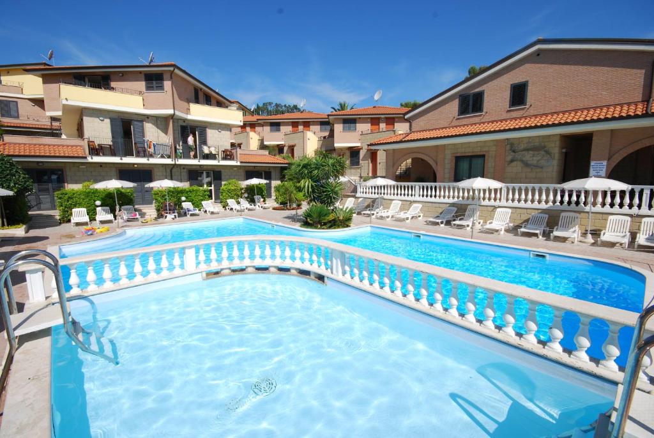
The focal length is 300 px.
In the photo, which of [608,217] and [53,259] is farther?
[608,217]

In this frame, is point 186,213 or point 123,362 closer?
point 123,362

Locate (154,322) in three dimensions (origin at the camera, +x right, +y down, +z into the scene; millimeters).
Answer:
(-3448, 2066, 6039)

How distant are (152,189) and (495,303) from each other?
2386cm

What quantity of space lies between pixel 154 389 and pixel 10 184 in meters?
16.4

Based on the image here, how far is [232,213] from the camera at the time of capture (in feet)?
74.1

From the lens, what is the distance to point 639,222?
11.7m

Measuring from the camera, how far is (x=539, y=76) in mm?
17219

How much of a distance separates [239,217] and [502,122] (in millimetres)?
17404

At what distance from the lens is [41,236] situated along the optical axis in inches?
562

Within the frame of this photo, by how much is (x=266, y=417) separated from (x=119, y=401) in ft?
6.70

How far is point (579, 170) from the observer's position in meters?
17.7

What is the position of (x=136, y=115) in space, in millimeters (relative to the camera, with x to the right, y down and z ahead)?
(-14731, -7970, 23297)

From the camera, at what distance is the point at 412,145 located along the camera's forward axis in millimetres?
20656

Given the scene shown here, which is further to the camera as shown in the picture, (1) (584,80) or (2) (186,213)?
(2) (186,213)

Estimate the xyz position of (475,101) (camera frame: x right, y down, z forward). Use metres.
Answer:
(9.94, -7.85, 20.19)

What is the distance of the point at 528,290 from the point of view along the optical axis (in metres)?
4.27

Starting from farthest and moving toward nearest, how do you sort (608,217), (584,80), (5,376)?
1. (584,80)
2. (608,217)
3. (5,376)

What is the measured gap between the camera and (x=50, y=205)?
20.2 m

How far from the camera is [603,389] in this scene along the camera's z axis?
3.41 metres

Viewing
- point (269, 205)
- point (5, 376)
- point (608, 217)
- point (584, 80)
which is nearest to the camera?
point (5, 376)

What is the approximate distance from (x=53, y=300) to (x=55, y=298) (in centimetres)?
8

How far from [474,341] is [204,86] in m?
30.3
